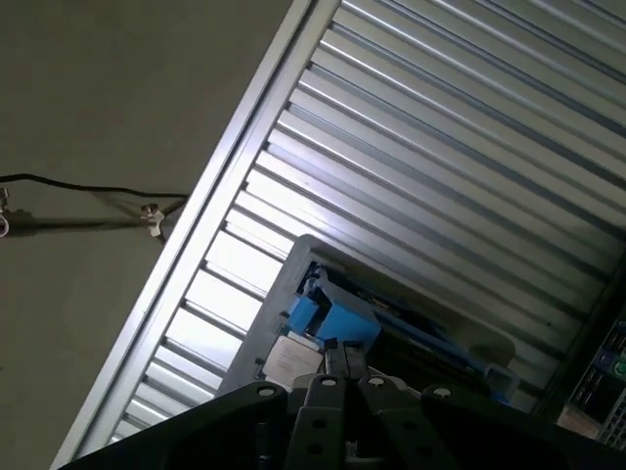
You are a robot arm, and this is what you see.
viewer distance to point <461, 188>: 337 millimetres
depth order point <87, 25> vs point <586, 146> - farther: Point <87, 25>
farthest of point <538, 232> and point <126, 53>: Point <126, 53>
